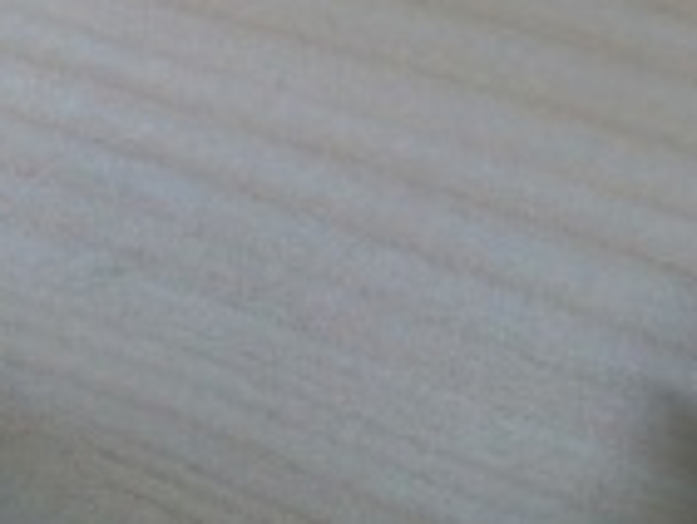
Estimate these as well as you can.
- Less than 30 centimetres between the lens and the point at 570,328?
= yep
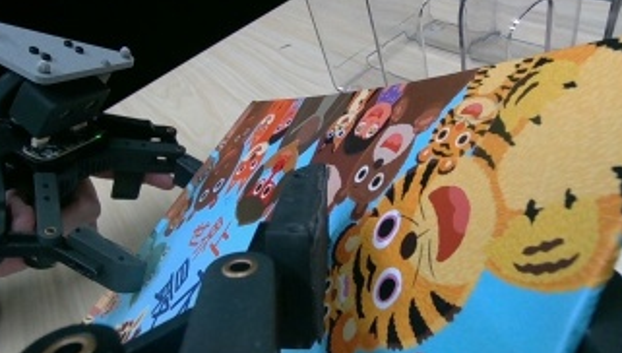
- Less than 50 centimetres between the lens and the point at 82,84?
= yep
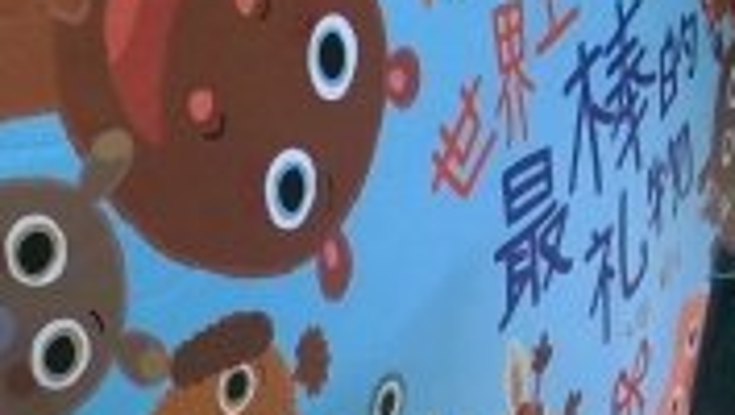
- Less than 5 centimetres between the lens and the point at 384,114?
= nope
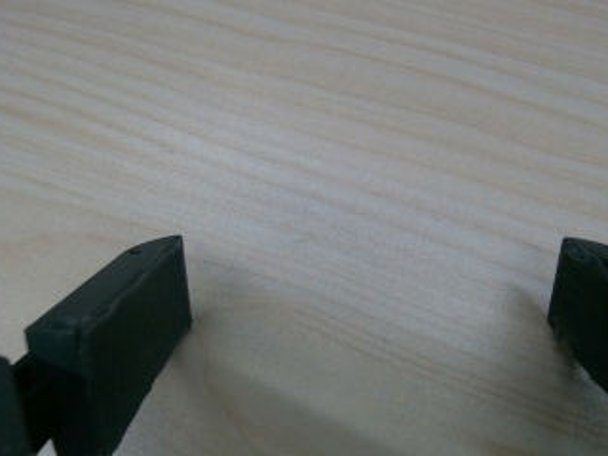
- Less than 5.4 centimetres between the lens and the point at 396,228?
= nope
